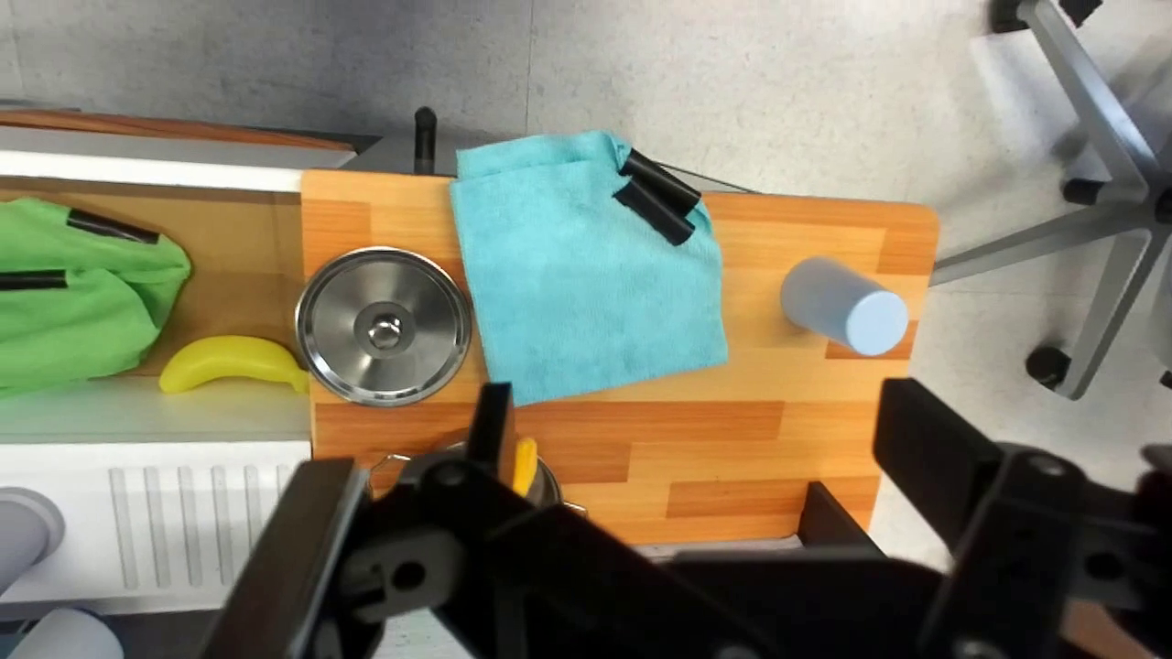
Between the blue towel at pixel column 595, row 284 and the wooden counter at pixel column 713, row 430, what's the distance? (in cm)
roughly 14.6 cm
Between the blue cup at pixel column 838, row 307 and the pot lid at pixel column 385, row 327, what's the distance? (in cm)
roughly 27.3 cm
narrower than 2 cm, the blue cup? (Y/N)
N
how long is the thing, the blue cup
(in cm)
roughly 8.1 cm
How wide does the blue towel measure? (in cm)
roughly 15.6 cm
